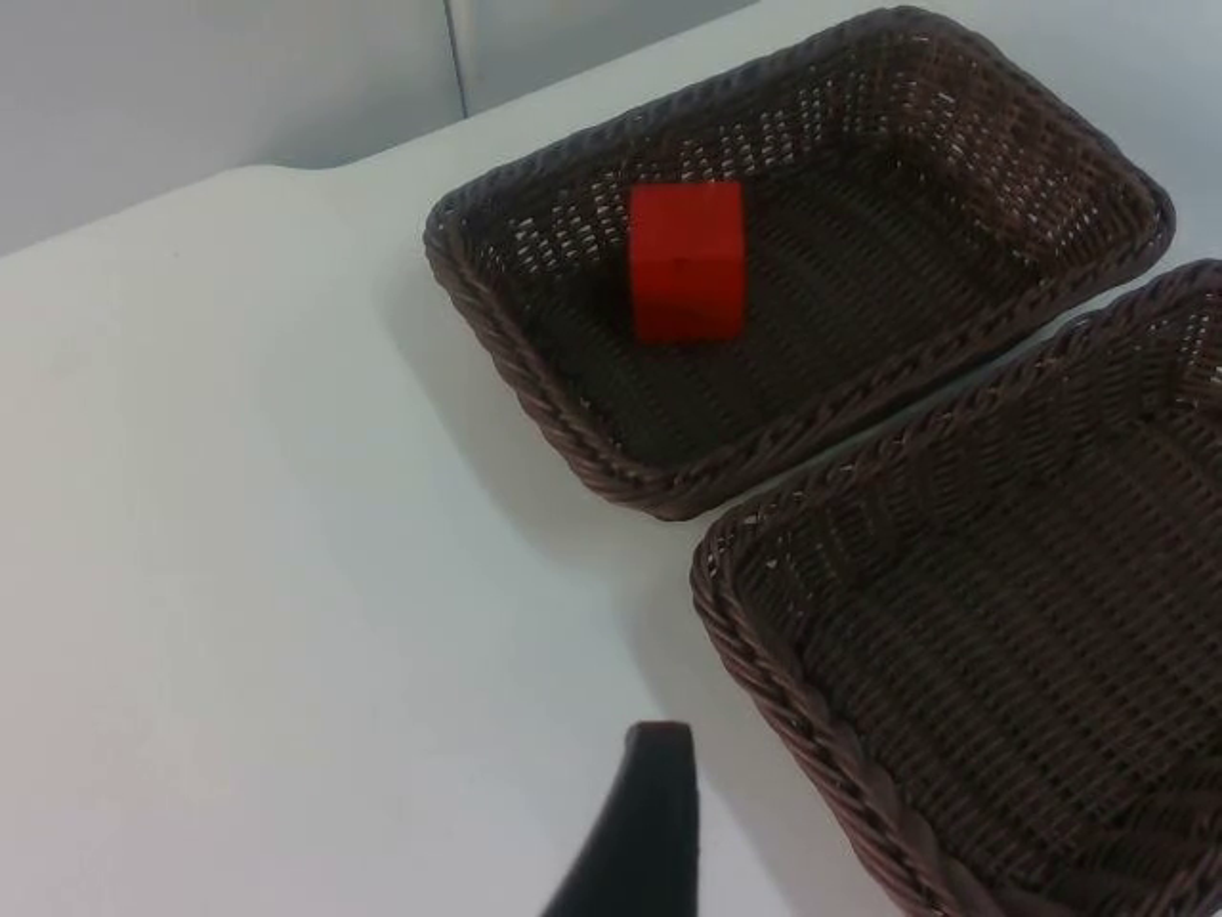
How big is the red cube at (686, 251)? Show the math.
Real span ≈ 6.8 cm
Endpoints: (685, 185), (689, 341)
Span in the image = √((689 − 685)² + (341 − 185)²) = 156 px
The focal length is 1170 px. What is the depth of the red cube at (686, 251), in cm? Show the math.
Distance = focal length × real span ÷ span in the image = 1170 × 6.8 ÷ 156 = 51.0 cm
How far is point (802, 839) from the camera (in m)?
0.430
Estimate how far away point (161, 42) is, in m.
0.560
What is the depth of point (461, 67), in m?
0.658
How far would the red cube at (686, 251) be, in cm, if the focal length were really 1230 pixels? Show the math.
Distance = focal length × real span ÷ span in the image = 1230 × 6.8 ÷ 156 = 53.6 cm
